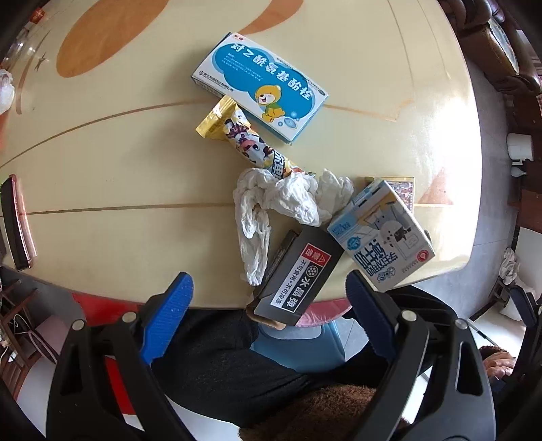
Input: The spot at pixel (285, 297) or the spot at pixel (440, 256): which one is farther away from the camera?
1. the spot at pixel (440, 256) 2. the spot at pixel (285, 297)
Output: 1
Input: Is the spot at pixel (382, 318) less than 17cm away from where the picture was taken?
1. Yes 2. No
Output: 1
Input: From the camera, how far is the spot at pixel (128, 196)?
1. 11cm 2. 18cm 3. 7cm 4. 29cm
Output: 2
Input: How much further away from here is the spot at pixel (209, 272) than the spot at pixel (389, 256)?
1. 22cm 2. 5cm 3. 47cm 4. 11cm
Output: 2
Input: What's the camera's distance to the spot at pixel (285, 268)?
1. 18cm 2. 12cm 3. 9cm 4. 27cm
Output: 1
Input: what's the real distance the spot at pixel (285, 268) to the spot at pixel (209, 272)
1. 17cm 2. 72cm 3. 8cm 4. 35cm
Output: 3
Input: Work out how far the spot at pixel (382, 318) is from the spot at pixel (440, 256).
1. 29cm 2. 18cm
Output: 1
